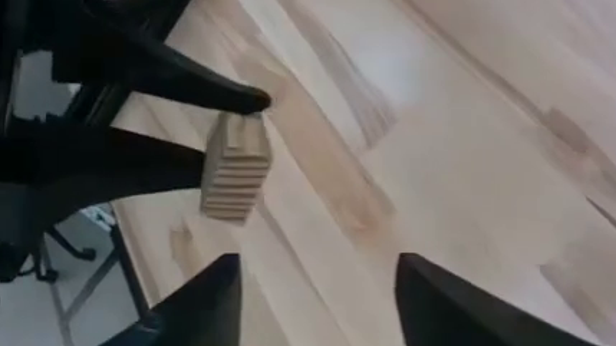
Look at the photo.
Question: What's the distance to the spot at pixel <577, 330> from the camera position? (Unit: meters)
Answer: Depth: 0.247 m.

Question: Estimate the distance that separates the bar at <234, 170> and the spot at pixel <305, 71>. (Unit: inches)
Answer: roughly 9.6 in

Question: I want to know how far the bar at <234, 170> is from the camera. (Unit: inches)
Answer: Close to 6.4 in.

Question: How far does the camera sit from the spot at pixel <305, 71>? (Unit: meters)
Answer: Its depth is about 0.391 m.

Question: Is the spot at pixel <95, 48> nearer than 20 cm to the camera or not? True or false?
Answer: true

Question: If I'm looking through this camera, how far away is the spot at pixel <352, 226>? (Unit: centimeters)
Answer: Close to 33.9 cm.

